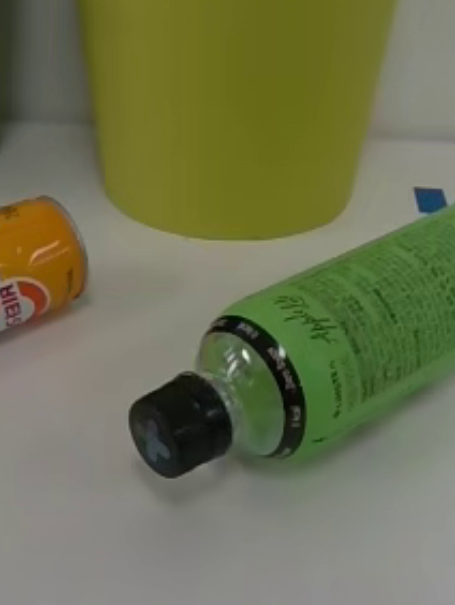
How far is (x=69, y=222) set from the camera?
386mm

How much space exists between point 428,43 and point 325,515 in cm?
39.9

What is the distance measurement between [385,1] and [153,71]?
0.412ft

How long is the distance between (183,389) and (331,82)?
0.733 ft

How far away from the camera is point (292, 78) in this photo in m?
0.429

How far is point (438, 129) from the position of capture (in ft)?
2.054

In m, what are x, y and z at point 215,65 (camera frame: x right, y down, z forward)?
(-0.006, -0.117, 0.420)

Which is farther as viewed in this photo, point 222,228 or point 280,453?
point 222,228

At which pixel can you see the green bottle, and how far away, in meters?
(376, 329), 0.309 meters

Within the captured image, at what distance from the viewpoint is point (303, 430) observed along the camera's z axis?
29.4 cm

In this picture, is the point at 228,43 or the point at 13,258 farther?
the point at 228,43

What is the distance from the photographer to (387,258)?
1.093 feet

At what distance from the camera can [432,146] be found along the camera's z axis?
618mm

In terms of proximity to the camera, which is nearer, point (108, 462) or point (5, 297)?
point (108, 462)

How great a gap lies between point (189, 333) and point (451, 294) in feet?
0.407

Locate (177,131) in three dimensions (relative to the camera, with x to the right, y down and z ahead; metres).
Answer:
(-0.027, -0.090, 0.446)

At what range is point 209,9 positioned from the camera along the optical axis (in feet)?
1.323

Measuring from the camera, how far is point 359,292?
0.314 metres
